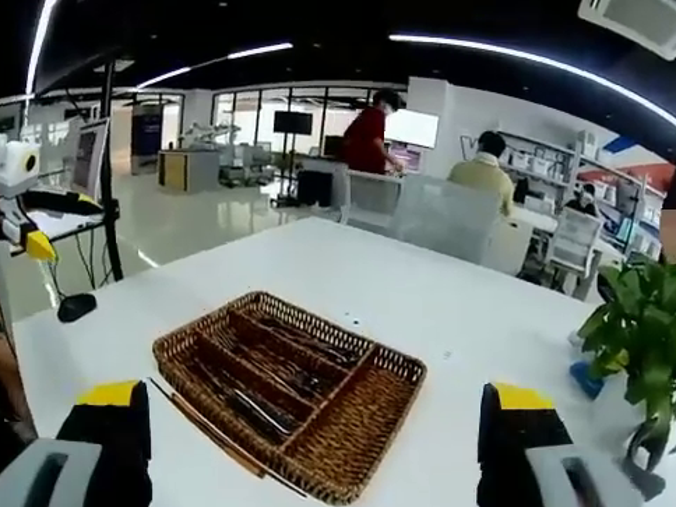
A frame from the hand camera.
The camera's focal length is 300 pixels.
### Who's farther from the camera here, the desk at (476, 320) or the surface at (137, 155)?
The surface at (137, 155).

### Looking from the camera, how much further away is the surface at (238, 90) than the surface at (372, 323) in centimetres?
Roughly 513 centimetres.

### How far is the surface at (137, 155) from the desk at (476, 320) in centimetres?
Roughly 695 centimetres.

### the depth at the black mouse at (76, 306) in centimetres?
Roughly 42 centimetres.

